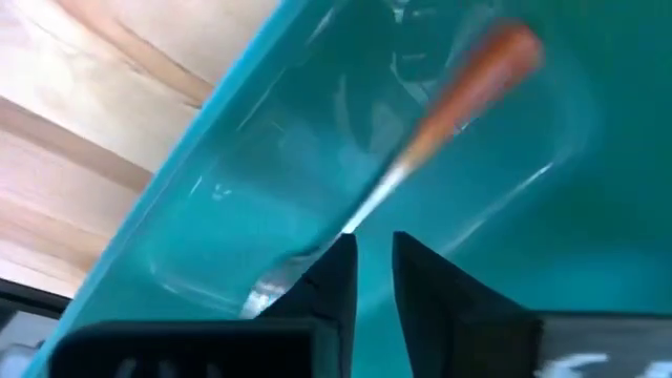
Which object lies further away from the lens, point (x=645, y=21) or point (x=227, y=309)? point (x=227, y=309)
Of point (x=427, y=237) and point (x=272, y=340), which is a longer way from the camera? point (x=427, y=237)
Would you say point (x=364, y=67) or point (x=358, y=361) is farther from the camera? point (x=358, y=361)
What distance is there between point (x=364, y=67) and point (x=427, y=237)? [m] approx. 0.086 m
